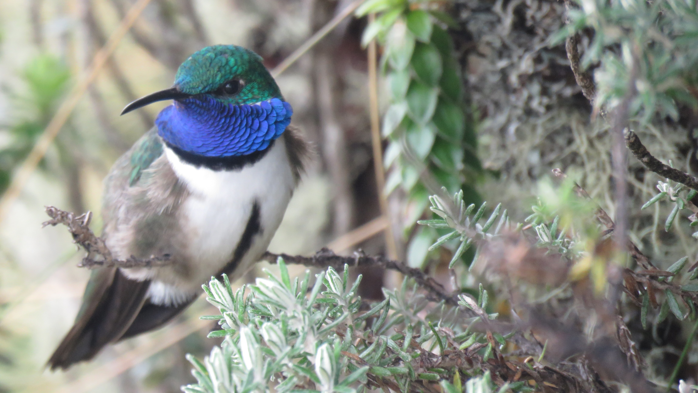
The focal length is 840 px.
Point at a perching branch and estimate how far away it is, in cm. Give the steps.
Pixel: (317, 259)
Opposite edges: (43, 225), (456, 298)
Size in the image = √((456 − 43)² + (298 − 225)²) = 419 px
True size ≈ 11.5 cm
Depth = focal length × true size ÷ size in the image = 840 × 11.5 ÷ 419 = 23.1 cm
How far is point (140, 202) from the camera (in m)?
0.27
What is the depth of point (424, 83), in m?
0.26
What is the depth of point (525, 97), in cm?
27.0
